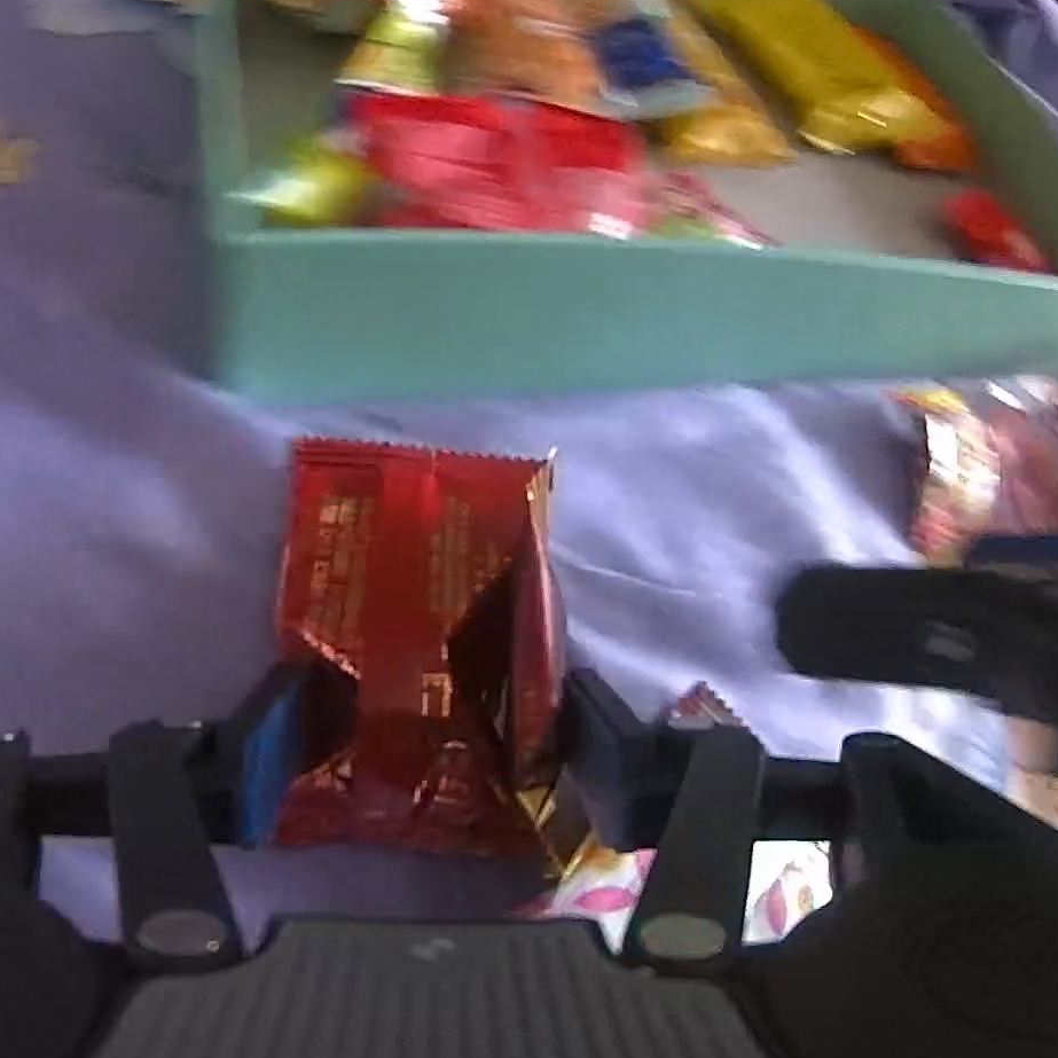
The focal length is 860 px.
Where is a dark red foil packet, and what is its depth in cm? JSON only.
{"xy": [417, 585], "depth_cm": 14.9}
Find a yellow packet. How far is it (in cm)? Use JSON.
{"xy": [851, 103], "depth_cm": 31.3}
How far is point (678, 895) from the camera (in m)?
0.067
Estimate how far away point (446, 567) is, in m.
0.150
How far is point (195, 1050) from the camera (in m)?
0.047
